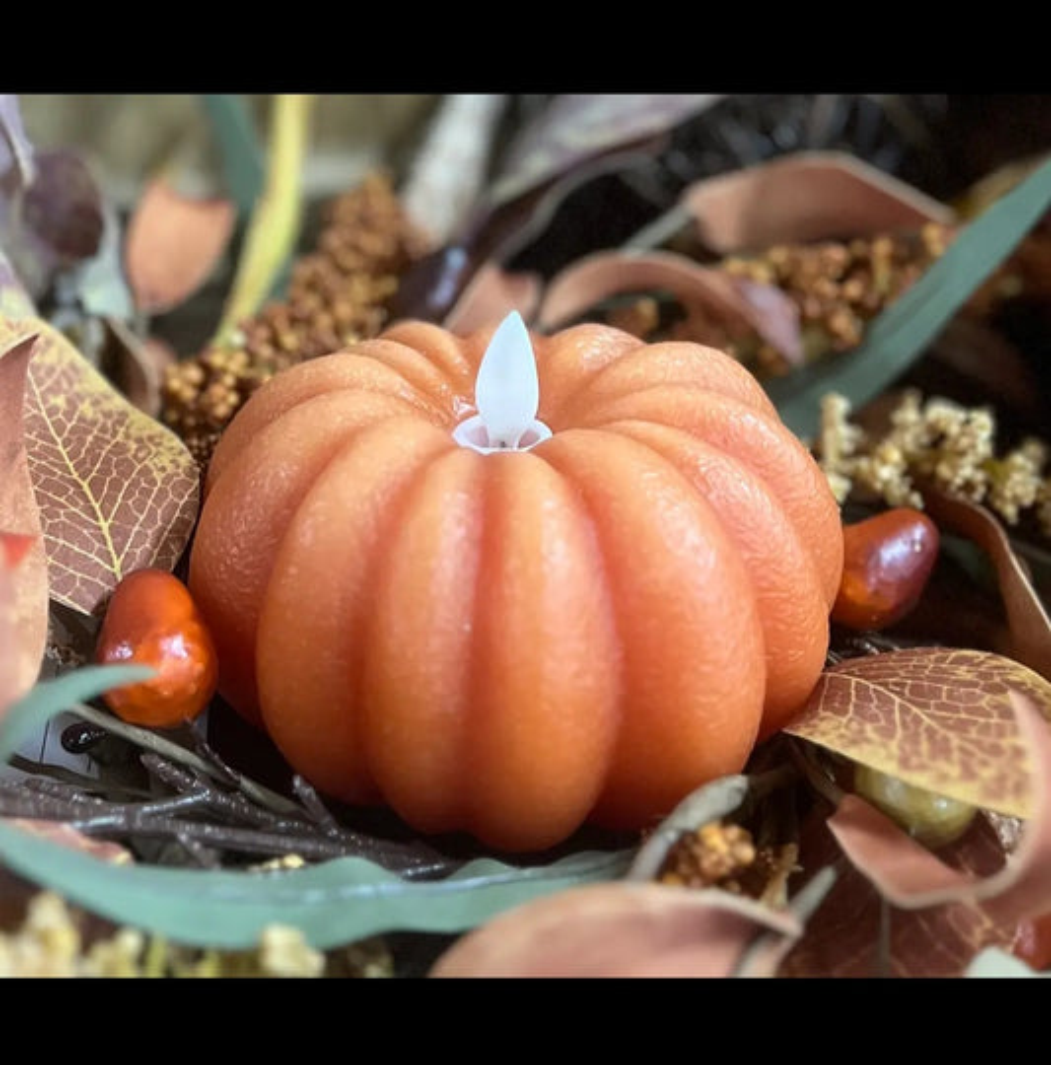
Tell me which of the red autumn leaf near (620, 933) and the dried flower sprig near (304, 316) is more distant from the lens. the dried flower sprig
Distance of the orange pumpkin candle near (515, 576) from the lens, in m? 0.282 metres
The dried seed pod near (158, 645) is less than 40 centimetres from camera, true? yes
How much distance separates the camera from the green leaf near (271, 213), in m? 0.440 metres
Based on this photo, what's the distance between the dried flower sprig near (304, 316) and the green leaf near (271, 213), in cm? 4.3 centimetres
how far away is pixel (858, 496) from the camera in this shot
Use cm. 37.7 centimetres
